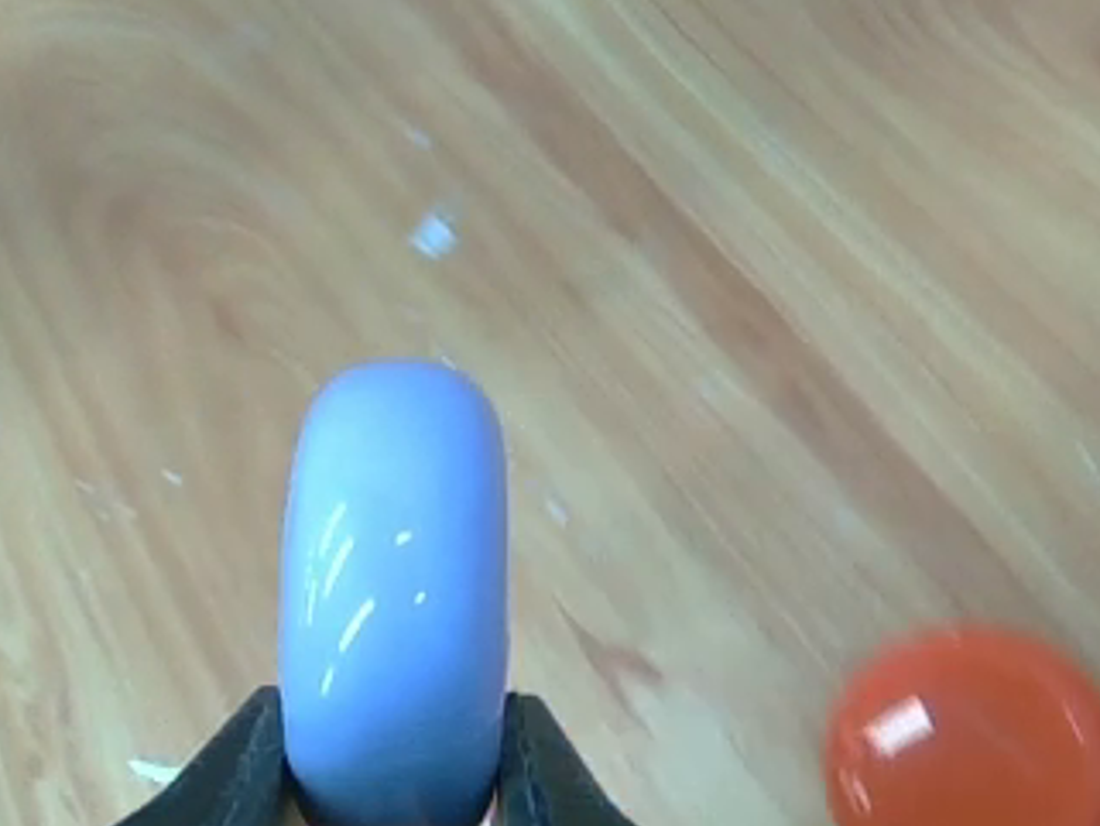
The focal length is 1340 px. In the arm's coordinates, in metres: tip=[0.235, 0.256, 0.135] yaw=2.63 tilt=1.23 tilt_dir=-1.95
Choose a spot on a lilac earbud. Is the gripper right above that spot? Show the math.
Lilac earbud: pixel (395, 495)
Going straight down, the gripper lands at: (401, 728)
Offset right in the image ~ 0.011 m
Offset up in the image ~ 0.014 m
Image right, in the arm's axes = (cos(yaw), sin(yaw)) = (cos(2.63), sin(2.63)) = (-0.872, 0.490)
Image up, in the arm's axes = (-sin(yaw), cos(yaw)) = (-0.490, -0.872)
Move = offset right * image right + offset up * image up = 0.011 * (-0.872, 0.490) + 0.014 * (-0.490, -0.872) = (-0.016, -0.007) m
Goal = tip + move = (0.235, 0.256) + (-0.016, -0.007) = (0.219, 0.249) m
Length of the move = sqrt((-0.016)**2 + (-0.007)**2) = 0.017 m
Lined up (within 0.02 m)? 0.017 < 0.02, so yes
